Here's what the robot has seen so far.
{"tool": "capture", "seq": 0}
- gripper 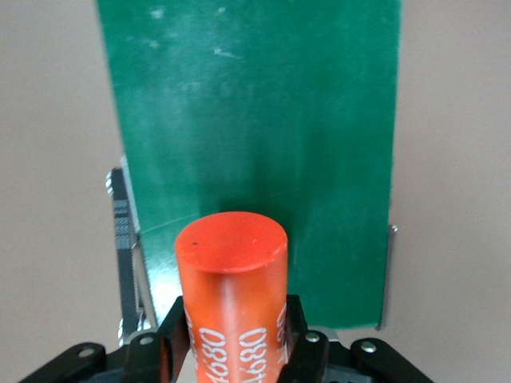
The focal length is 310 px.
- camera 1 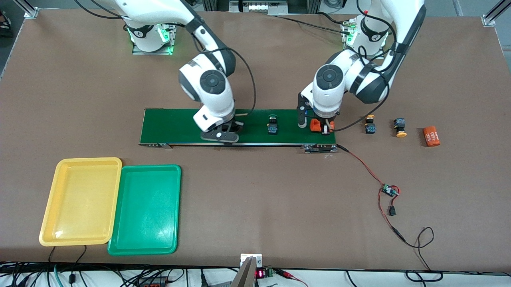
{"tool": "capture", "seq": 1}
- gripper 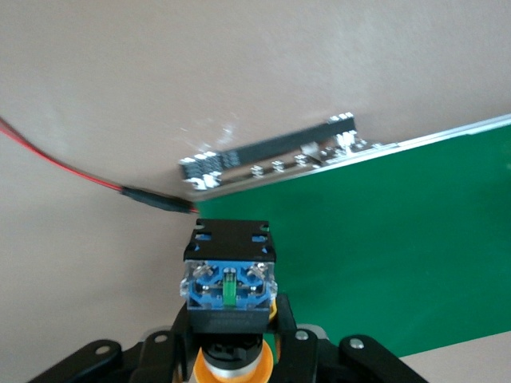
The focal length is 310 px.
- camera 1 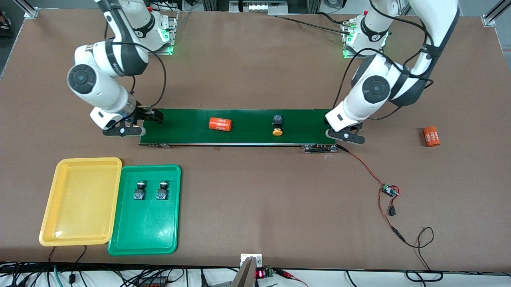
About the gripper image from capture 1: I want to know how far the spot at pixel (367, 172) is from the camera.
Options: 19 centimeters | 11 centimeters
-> 19 centimeters
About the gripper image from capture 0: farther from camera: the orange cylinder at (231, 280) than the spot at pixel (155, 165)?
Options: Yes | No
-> No
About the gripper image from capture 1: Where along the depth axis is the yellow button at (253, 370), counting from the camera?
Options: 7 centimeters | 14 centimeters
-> 14 centimeters
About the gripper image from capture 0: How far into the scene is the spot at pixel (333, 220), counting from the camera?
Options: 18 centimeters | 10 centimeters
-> 18 centimeters
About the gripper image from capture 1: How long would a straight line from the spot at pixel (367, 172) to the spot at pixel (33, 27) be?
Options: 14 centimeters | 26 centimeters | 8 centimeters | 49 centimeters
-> 26 centimeters
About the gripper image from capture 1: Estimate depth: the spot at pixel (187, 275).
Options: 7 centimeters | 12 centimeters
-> 12 centimeters
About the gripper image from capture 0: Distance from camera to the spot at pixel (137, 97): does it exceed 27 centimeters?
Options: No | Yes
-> No
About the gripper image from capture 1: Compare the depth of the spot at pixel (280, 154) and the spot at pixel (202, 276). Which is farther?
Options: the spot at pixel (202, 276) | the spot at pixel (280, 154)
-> the spot at pixel (280, 154)
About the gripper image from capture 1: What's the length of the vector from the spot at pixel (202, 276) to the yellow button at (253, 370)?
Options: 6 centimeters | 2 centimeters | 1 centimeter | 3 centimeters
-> 6 centimeters
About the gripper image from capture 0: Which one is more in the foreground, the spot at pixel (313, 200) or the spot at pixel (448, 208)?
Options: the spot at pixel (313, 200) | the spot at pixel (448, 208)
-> the spot at pixel (313, 200)
